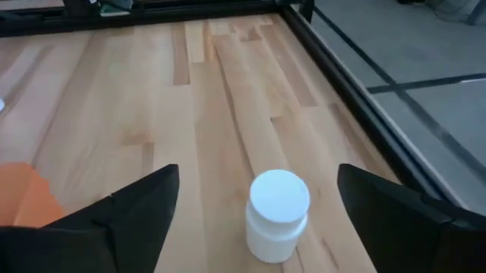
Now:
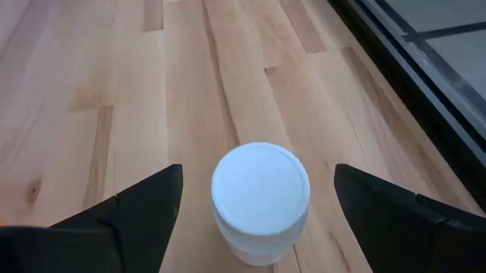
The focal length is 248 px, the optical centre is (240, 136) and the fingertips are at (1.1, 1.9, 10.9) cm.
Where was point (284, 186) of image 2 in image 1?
[294, 195]
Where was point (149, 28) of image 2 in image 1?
[179, 82]
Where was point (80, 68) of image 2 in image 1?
[126, 112]
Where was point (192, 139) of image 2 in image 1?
[217, 170]
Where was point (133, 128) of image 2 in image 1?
[170, 160]
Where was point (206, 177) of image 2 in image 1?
[228, 198]
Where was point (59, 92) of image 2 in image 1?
[110, 130]
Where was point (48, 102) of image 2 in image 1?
[101, 138]
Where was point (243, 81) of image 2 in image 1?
[254, 127]
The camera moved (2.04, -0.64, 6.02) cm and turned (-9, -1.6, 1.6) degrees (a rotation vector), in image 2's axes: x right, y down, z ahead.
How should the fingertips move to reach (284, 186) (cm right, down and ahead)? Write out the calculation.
Same point in image 1: (294, 195)
Lens distortion: small
Corrected for the turn = (294, 195) rotated by (9, 1.6, -1.6) degrees = (301, 154)
Disparity in y = 154 - 186 = -32 px
Pixels from centre = 154 - 136 = 18 px
Depth = (focal length * move down - pixels from centre * move ahead) / disparity = (248 * (-0.64) - 18 * 6.02) / (-32) = (-158.72 - 108.36) / (-32) = -267.08 / (-32) = 8.3 cm
Right of the camera = (x - centre x) * depth / focal length = (284 - 240) * 8.3 / 248 = 1.5 cm
Down from the camera = (y - centre y) * depth / focal length = (186 - 136) * 8.3 / 248 = 1.7 cm
From the fingertips = (right, down, depth) - fingertips = (1.5, 1.7, 8.3) - (1.1, 1.9, 10.9) = (0.4, -0.2, -2.6) cm
Would closing now pinch that exact spot? maybe
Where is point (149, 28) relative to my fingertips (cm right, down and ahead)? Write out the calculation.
Same point in image 1: (179, 82)
Lens distortion: small
Corrected for the turn = (179, 82) rotated by (9, 1.6, -1.6) degrees = (181, 42)
Disparity in x = 181 - 149 = 32 px
Pixels from centre = 181 - 240 = -59 px
Depth = (focal length * move right - pixels from centre * move ahead) / disparity = (248 * 2.04 - (-59) * 6.02) / 32 = (505.92 - (-355.18)) / 32 = 861.1 / 32 = 26.9 cm
Right of the camera ≈ -10.0 cm
Down from the camera ≈ -11.8 cm
From the fingertips = (right, down, depth) - fingertips = (-10.0, -11.8, 26.9) - (1.1, 1.9, 10.9) = (-11.1, -13.7, 16.0) cm
Would closing now pinch that exact spot? no
